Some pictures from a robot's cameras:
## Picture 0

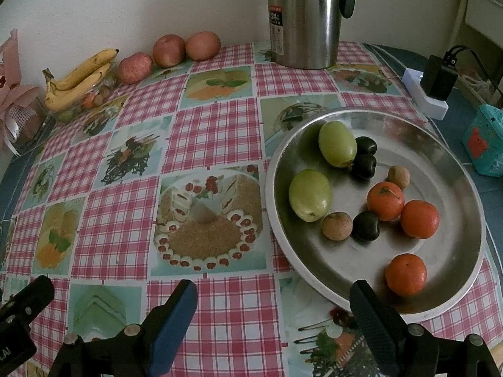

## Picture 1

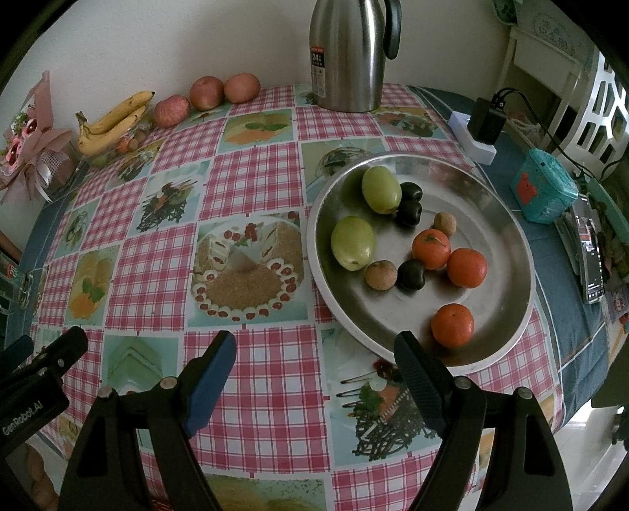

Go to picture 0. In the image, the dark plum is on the right.
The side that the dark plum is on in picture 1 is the right.
